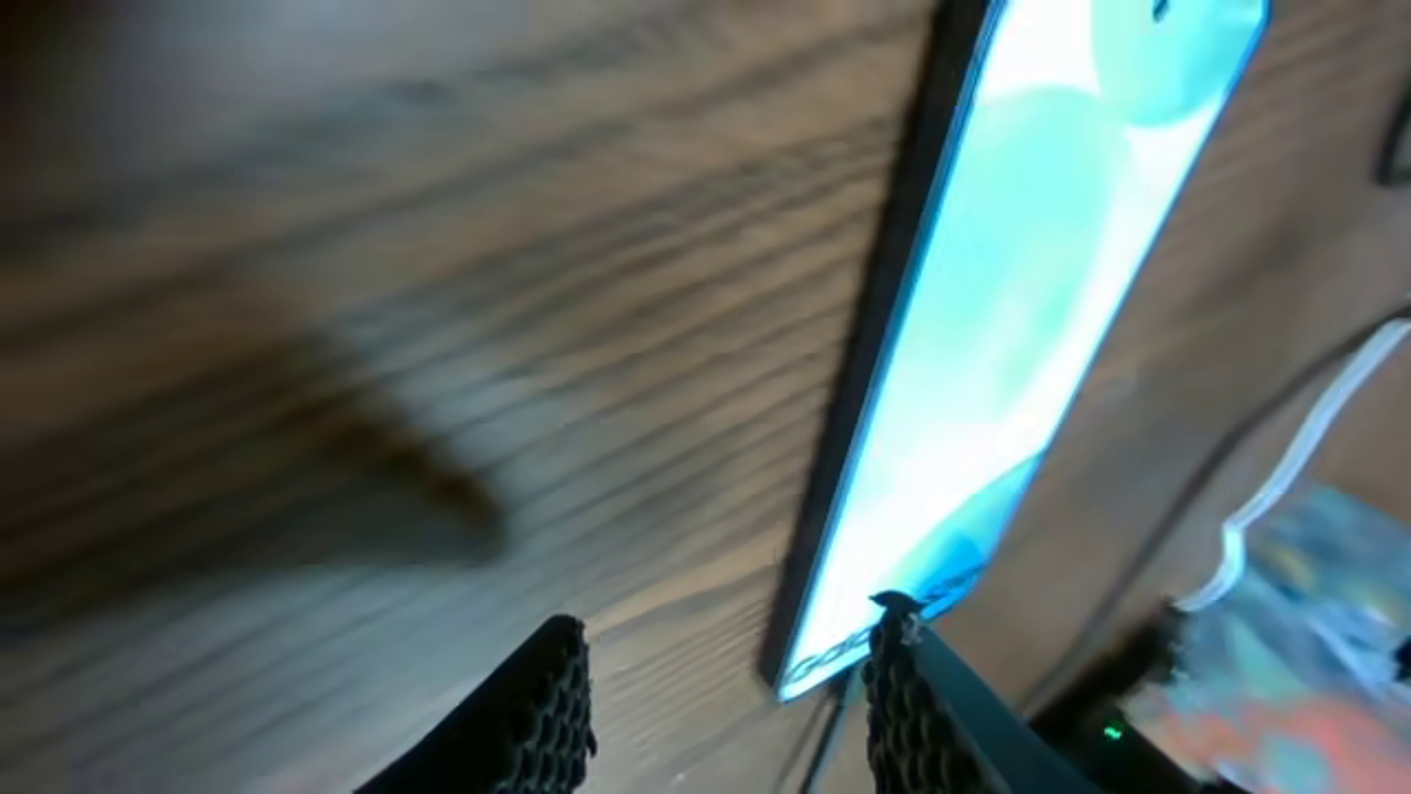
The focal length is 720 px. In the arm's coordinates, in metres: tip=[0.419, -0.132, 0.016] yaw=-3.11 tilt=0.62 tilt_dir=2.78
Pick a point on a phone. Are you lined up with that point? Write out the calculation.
Phone: pixel (1074, 87)
Spot straight below the gripper: (617, 536)
Error right in the image ≈ 0.075 m
Error up in the image ≈ 0.057 m
Image right, in the arm's axes = (cos(yaw), sin(yaw)) = (cos(-3.11), sin(-3.11)) = (-1.000, -0.032)
Image up, in the arm's axes = (-sin(yaw), cos(yaw)) = (0.032, -1.000)
Move = error right * image right + error up * image up = 0.075 * (-1.000, -0.032) + 0.057 * (0.032, -1.000) = (-0.073, -0.059) m
New position = tip + move = (0.419, -0.132) + (-0.073, -0.059) = (0.346, -0.191) m
Distance to move = sqrt((-0.073)^2 + (-0.059)^2) = 0.094 m
Lined up (within 0.02 m)? 0.094 >= 0.02, so no
